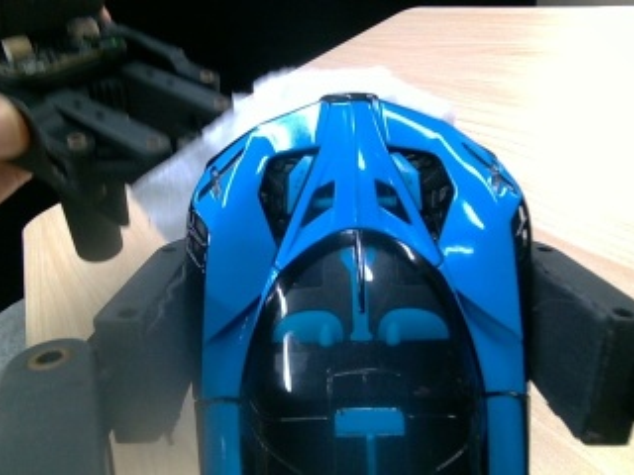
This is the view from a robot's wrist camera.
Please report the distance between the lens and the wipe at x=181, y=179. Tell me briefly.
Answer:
Close to 13.7 cm.
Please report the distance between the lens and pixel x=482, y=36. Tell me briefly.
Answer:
Close to 47.2 cm.
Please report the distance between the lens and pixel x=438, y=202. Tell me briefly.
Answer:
Close to 7.6 cm.
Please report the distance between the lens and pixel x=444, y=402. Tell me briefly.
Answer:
Close to 6.8 cm.
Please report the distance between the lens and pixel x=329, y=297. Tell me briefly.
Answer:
Close to 6.9 cm.
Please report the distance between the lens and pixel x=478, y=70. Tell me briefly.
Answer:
Close to 41.4 cm.
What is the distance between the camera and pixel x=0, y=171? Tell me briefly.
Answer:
Approximately 17.9 cm.
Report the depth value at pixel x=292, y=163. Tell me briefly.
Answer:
Close to 7.5 cm.
